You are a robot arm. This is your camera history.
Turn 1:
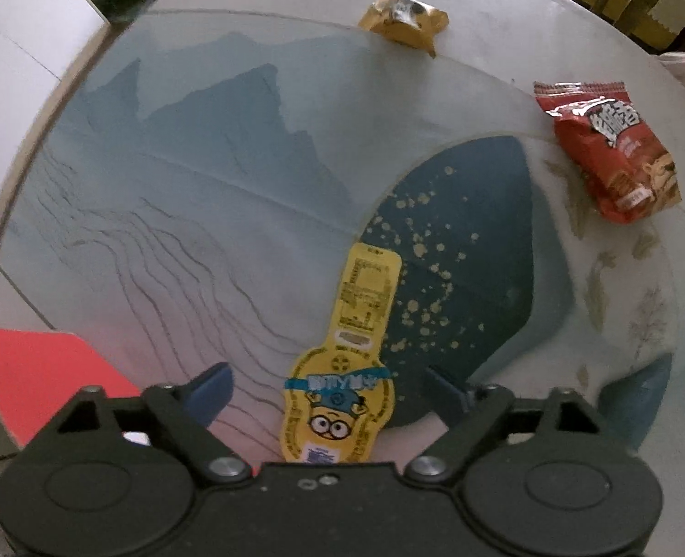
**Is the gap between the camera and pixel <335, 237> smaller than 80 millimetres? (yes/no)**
No.

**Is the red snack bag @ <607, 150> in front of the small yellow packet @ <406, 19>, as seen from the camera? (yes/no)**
Yes.

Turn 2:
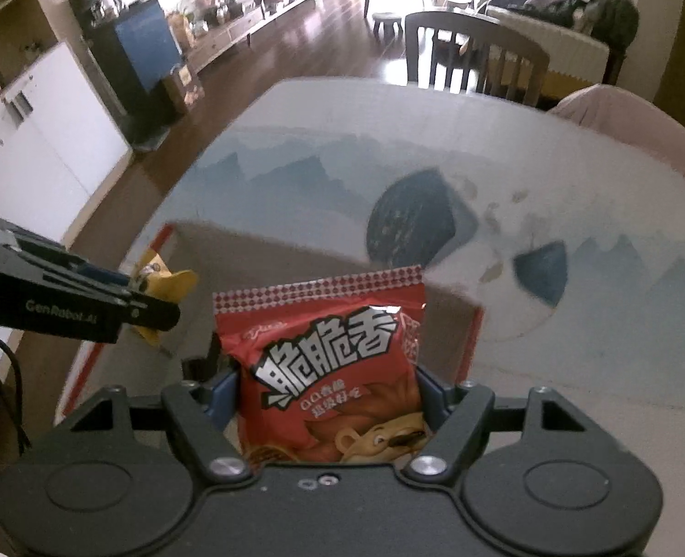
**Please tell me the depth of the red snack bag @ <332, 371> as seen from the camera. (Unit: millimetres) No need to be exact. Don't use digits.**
One hundred seventeen millimetres.

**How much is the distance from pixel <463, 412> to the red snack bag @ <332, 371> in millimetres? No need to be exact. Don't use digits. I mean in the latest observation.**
Fifty-two millimetres.

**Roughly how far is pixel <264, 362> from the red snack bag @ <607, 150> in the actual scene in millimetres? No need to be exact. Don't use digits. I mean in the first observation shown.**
Two hundred thirty-two millimetres.

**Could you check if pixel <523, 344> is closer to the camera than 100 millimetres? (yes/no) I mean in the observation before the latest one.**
No.

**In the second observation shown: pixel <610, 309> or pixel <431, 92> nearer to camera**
Pixel <610, 309>.

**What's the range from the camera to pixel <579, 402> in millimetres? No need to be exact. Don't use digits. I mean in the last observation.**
Two hundred sixty-one millimetres.

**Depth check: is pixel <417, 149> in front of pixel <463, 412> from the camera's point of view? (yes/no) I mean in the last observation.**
No.

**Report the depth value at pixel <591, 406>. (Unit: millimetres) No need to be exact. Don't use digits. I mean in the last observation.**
Two hundred fifty-seven millimetres.

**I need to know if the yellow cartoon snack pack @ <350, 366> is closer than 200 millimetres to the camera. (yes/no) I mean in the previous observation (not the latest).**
Yes.

